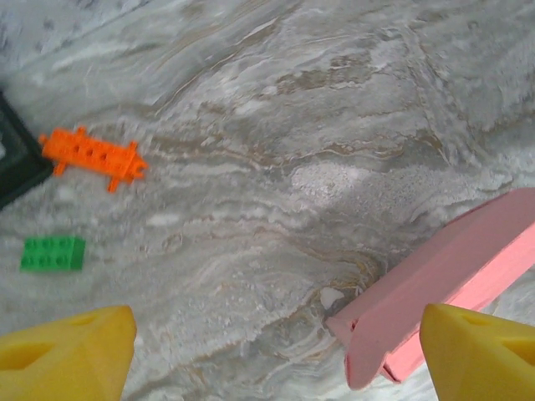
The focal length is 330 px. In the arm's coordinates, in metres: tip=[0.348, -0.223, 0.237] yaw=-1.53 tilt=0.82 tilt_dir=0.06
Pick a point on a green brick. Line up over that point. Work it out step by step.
Green brick: at (47, 254)
Where the gripper would land: (282, 328)
Offset right in the image ≈ -0.218 m
Offset up in the image ≈ 0.064 m
Image right, in the arm's axes = (cos(yaw), sin(yaw)) = (cos(-1.53), sin(-1.53)) = (0.041, -0.999)
Image up, in the arm's axes = (-sin(yaw), cos(yaw)) = (0.999, 0.041)
Move = offset right * image right + offset up * image up = -0.218 * (0.041, -0.999) + 0.064 * (0.999, 0.041) = (0.055, 0.220) m
New position = tip + move = (0.348, -0.223) + (0.055, 0.220) = (0.403, -0.003) m
Length of the move = sqrt(0.055^2 + 0.220^2) = 0.227 m
Lined up before moving (within 0.02 m)? 0.227 >= 0.02, so no
